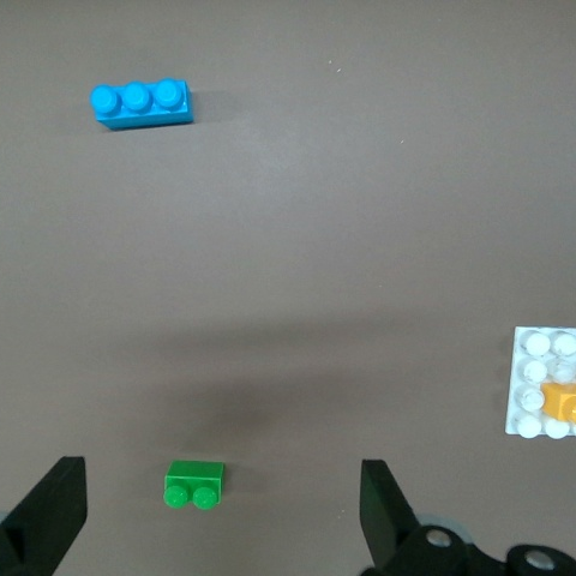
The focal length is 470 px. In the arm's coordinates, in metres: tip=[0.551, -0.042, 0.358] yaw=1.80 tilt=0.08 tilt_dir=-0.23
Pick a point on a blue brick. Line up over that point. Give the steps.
Blue brick: at (137, 105)
Going straight down, the gripper lands at: (256, 297)
Offset right in the image ≈ -0.113 m
Offset up in the image ≈ 0.200 m
Image right, in the arm's axes = (cos(yaw), sin(yaw)) = (cos(1.80), sin(1.80)) = (-0.227, 0.974)
Image up, in the arm's axes = (-sin(yaw), cos(yaw)) = (-0.974, -0.227)
Move = offset right * image right + offset up * image up = -0.113 * (-0.227, 0.974) + 0.200 * (-0.974, -0.227) = (-0.169, -0.155) m
Goal = tip + move = (0.551, -0.042) + (-0.169, -0.155) = (0.382, -0.197) m
Distance to move = sqrt((-0.169)^2 + (-0.155)^2) = 0.229 m
Already lined up (within 0.02 m)? 0.229 >= 0.02, so no
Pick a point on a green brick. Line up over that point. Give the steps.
Green brick: at (193, 483)
Going straight down, the gripper lands at: (256, 297)
Offset right in the image ≈ -0.072 m
Offset up in the image ≈ -0.200 m
Image right, in the arm's axes = (cos(yaw), sin(yaw)) = (cos(1.80), sin(1.80)) = (-0.227, 0.974)
Image up, in the arm's axes = (-sin(yaw), cos(yaw)) = (-0.974, -0.227)
Move = offset right * image right + offset up * image up = -0.072 * (-0.227, 0.974) + (-0.200) * (-0.974, -0.227) = (0.211, -0.025) m
Goal = tip + move = (0.551, -0.042) + (0.211, -0.025) = (0.762, -0.067) m
Distance to move = sqrt(0.211^2 + (-0.025)^2) = 0.212 m
Already lined up (within 0.02 m)? 0.212 >= 0.02, so no
